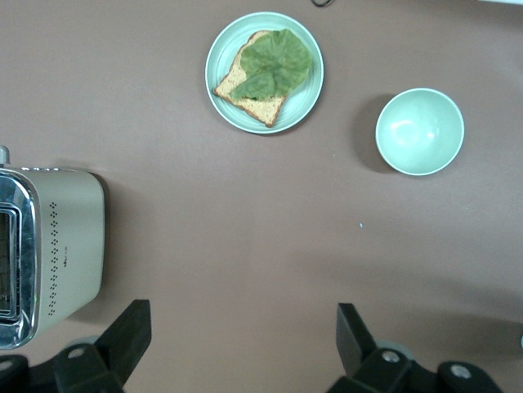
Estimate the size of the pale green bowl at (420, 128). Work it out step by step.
True size ≈ 13.3 cm
Opposite edges: (376, 131), (463, 131)
Size in the image = 463 − 376 = 87 px
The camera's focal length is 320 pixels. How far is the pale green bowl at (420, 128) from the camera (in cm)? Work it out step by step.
Distance = focal length × true size ÷ size in the image = 320 × 13.3 ÷ 87 = 48.9 cm
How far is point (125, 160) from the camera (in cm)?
58.2
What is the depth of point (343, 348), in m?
0.136
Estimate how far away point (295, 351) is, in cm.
59.0
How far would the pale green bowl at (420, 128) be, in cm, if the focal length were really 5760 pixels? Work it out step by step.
Distance = focal length × true size ÷ size in the image = 5760 × 13.3 ÷ 87 = 880.6 cm
